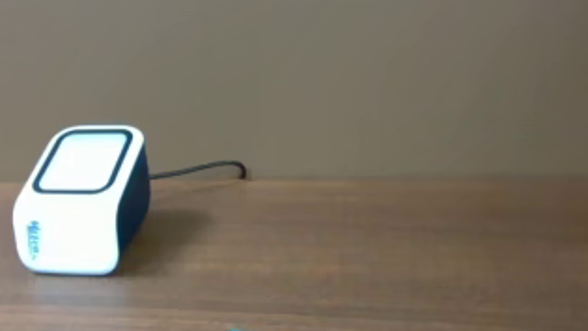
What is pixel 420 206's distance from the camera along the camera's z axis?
1.858 feet

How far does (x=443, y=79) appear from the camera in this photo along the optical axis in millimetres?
589

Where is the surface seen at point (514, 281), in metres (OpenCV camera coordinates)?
(0.161, 0.085, 0.449)

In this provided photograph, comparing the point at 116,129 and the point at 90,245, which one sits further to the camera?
the point at 116,129

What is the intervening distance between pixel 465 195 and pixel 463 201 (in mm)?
10

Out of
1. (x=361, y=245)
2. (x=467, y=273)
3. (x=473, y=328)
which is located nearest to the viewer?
(x=473, y=328)

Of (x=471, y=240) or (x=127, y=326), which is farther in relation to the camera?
(x=471, y=240)

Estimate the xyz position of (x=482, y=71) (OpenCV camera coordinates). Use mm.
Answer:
(176, -87, 584)

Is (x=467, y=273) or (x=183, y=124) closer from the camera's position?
(x=467, y=273)

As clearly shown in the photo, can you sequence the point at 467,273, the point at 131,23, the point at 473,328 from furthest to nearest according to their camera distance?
the point at 131,23, the point at 467,273, the point at 473,328

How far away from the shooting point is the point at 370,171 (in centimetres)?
63.3

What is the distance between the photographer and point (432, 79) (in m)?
0.590

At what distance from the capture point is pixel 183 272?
0.477 metres

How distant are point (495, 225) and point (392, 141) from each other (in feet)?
0.456

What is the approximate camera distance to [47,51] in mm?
610

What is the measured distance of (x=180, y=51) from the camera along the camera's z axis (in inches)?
23.60

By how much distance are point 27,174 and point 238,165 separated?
24.4 cm

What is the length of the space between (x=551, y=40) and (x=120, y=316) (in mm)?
445

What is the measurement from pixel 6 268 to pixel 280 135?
0.948 ft

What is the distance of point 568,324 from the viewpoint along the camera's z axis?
400 mm

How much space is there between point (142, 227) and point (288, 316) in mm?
198

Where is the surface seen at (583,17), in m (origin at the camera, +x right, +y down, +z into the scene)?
(0.256, -0.130, 0.557)

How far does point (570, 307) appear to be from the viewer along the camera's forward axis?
415 millimetres
